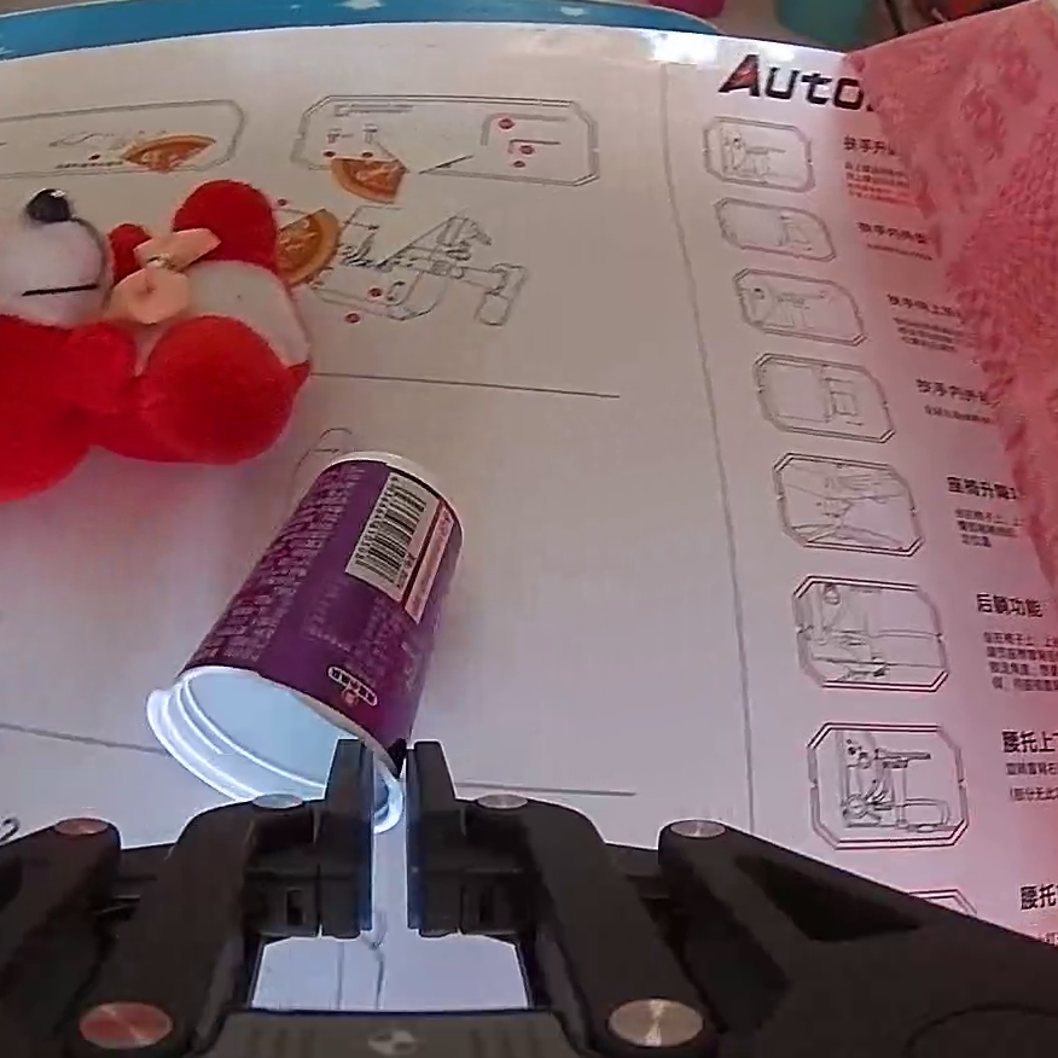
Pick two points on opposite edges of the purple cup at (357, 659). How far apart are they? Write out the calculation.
Physical size ≈ 3.6 cm
Edges: (248, 576), (418, 705)
Size in pixels = √((418 − 248)² + (705 − 576)²) = 213 px
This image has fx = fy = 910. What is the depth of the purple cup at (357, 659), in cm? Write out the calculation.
Depth = focal length × physical size / size in pixels = 910 × 3.6 / 213 = 15.4 cm
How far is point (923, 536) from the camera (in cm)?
21.6
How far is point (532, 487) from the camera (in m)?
0.224
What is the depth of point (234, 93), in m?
0.322
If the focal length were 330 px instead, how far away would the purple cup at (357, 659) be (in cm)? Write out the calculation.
Depth = focal length × physical size / size in pixels = 330 × 3.6 / 213 = 5.6 cm
